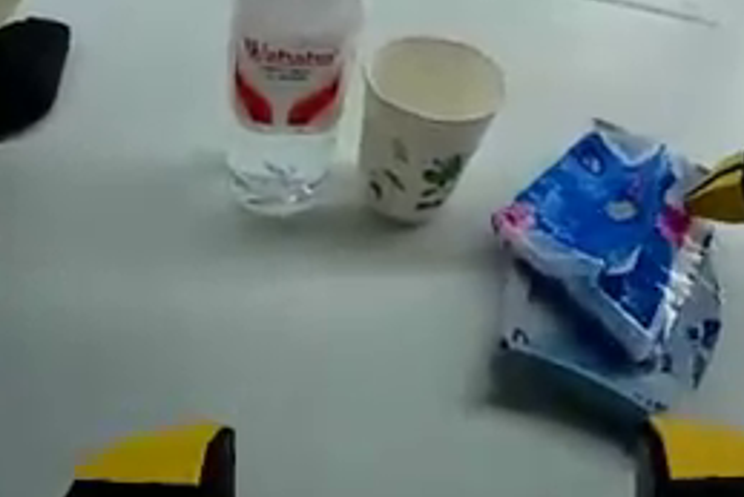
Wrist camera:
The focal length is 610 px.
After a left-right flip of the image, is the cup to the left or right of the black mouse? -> left
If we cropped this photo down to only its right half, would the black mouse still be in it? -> no
